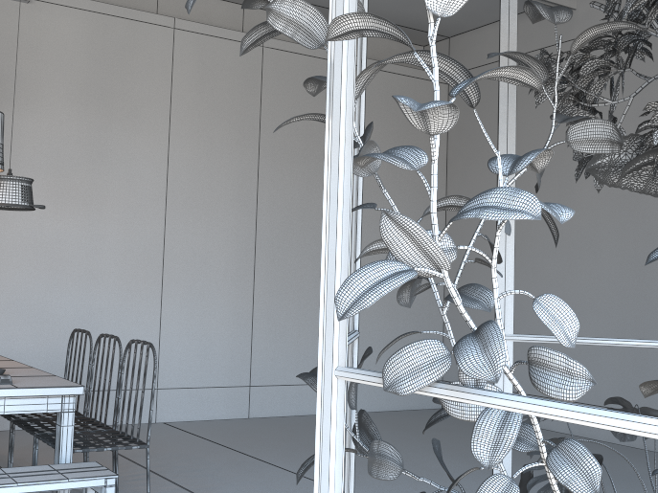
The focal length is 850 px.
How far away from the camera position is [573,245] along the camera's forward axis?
8.46 meters

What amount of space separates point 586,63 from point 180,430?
235 inches

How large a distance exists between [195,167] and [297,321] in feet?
6.30

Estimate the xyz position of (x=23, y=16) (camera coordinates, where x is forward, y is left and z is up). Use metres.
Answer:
(7.26, 2.69, 2.02)

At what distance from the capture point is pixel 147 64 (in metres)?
7.91

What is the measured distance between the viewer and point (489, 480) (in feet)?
4.72

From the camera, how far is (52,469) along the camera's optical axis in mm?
3575

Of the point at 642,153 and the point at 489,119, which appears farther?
the point at 489,119

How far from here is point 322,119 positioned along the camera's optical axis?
1.78m

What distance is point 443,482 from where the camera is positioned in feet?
19.5

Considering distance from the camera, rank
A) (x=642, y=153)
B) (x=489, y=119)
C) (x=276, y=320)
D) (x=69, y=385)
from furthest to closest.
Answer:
(x=489, y=119) → (x=276, y=320) → (x=69, y=385) → (x=642, y=153)

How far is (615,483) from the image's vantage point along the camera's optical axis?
6204 mm

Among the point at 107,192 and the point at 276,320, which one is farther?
the point at 276,320

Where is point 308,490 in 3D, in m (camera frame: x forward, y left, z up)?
(5.51, 0.13, -1.57)

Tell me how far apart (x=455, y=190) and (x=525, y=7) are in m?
7.98

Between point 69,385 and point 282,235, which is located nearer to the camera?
point 69,385

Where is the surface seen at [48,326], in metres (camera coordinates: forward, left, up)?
(7.32, 2.46, -0.71)

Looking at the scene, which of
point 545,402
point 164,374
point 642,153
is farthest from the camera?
point 164,374

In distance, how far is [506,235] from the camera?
2.57 m

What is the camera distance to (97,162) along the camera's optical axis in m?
7.61

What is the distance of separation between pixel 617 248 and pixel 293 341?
3247mm

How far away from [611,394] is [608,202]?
178cm

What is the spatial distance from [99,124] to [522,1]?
448 cm
